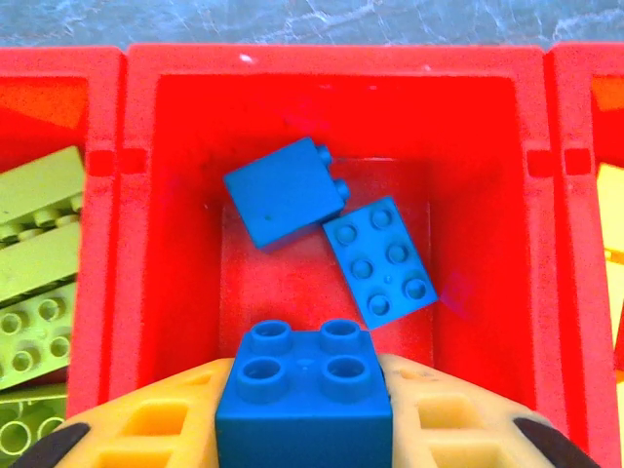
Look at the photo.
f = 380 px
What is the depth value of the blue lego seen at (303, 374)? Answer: roughly 3.0 in
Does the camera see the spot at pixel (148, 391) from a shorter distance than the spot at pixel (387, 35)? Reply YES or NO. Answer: YES
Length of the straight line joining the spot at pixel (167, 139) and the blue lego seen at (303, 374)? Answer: roughly 3.1 in
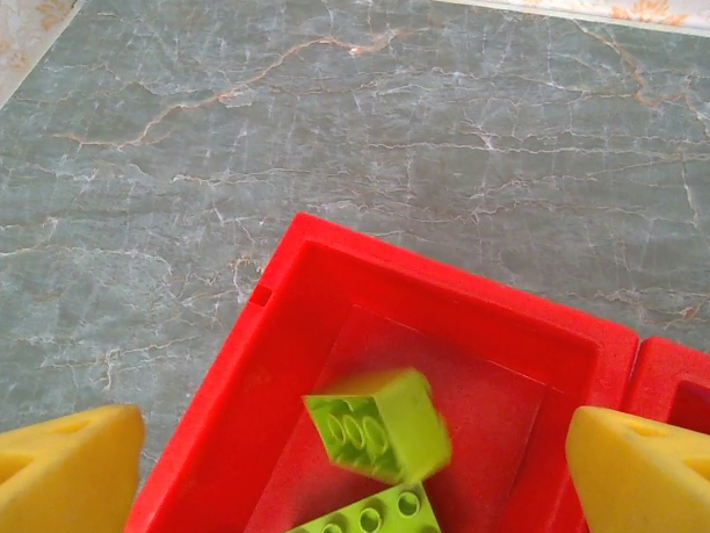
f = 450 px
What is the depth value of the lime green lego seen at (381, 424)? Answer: roughly 6.7 in
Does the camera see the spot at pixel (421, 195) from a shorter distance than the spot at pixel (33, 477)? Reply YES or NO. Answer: NO
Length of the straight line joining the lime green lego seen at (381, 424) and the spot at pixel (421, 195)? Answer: roughly 5.1 in
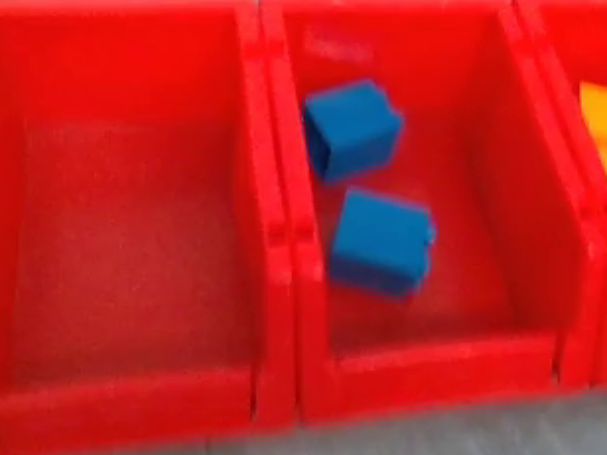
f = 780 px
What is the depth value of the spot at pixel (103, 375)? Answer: roughly 12.8 in
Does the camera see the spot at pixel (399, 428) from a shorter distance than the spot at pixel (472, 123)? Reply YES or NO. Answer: YES
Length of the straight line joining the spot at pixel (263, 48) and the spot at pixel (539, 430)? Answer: roughly 8.0 in
